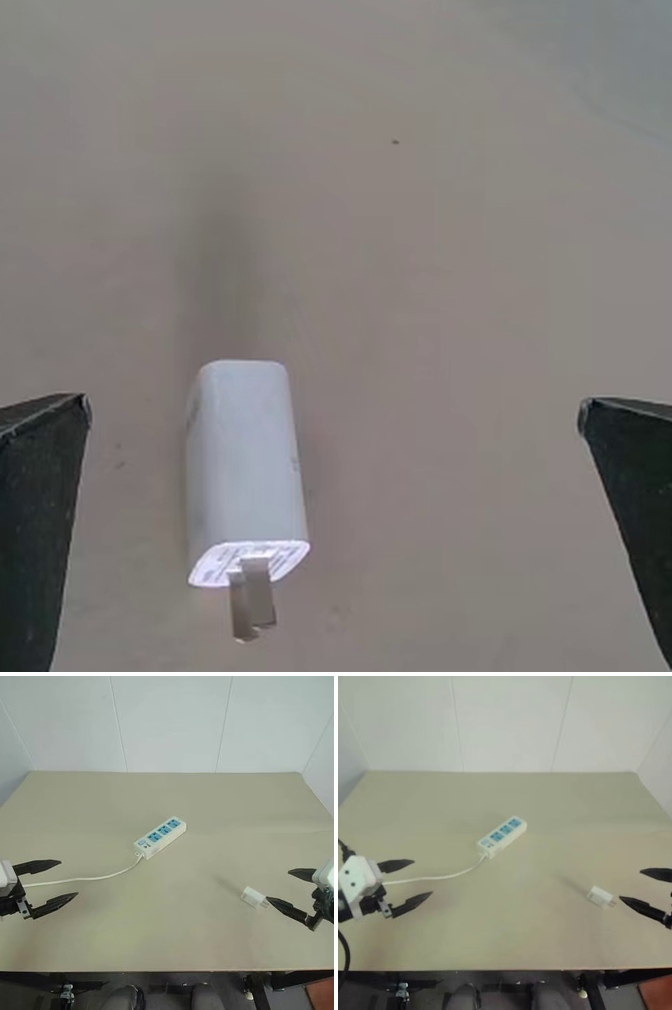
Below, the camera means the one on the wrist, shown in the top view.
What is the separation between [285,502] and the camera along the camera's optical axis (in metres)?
0.16

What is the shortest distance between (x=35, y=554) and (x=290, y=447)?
0.09 m

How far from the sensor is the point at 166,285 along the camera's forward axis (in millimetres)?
210

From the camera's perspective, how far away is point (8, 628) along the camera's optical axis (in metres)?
0.07

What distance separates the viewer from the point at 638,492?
0.302ft

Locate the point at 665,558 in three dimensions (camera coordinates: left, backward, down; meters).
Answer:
(-0.034, -0.087, 0.023)

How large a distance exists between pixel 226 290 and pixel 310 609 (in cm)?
8.6

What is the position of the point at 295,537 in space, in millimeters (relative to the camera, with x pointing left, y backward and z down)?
(8, -159, 40)

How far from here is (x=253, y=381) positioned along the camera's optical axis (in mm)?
175

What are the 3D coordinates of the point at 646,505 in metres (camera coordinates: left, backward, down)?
(-0.034, -0.091, 0.018)

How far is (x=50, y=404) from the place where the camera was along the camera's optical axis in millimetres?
91

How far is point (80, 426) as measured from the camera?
0.322 feet

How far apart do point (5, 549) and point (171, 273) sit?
0.486ft

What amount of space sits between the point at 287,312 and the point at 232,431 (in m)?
0.05

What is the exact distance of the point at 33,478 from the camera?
0.08m

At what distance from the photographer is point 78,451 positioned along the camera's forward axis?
0.10 m
